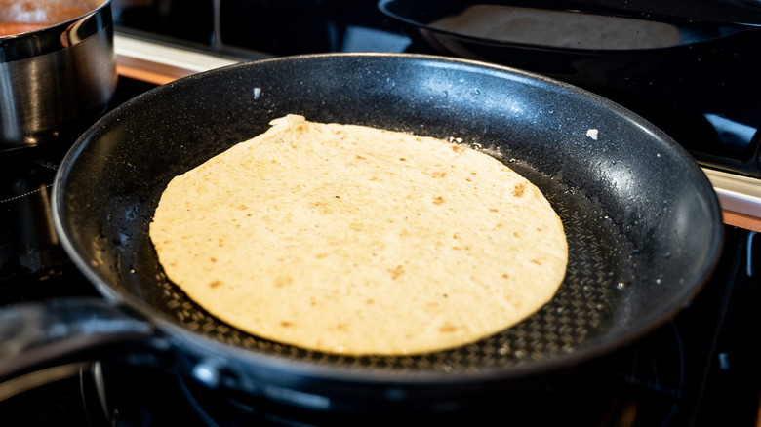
The camera sees the corn tortilla @ (358,241) at a depth of 46 centimeters.
The distance between the lens and the point at (687,115) is 53 centimeters.
Seen from the camera, the point at (418,317) lies at a depth of 41 centimeters.
Of the point at (540,137) and the pan rim @ (344,369), the camera is farther from the point at (540,137).
The z-distance from the camera to the point at (382,184) is 50 centimeters.
In the real scene, the point at (687,115) and the pan rim @ (344,369) are separated by 32 centimeters, point to point.
